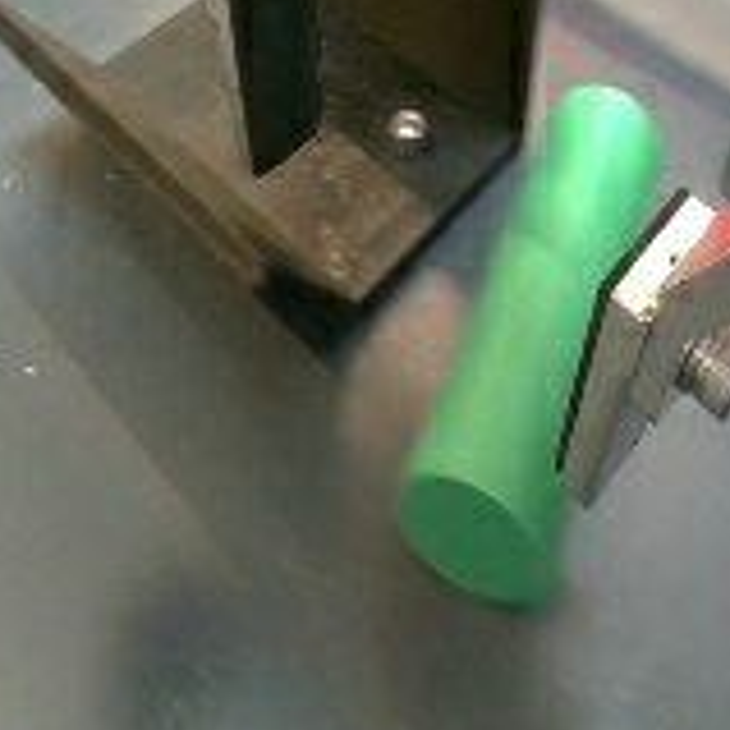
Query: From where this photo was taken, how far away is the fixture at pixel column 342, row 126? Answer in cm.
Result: 22.2 centimeters.
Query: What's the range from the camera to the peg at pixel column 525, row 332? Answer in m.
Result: 0.148 meters.
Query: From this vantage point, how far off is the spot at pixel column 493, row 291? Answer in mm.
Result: 159 millimeters.
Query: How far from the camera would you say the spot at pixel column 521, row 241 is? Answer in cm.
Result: 16.4 centimeters.
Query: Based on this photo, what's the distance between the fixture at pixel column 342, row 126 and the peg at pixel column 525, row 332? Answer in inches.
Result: 3.8 inches.
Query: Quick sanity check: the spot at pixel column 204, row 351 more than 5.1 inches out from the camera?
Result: Yes.
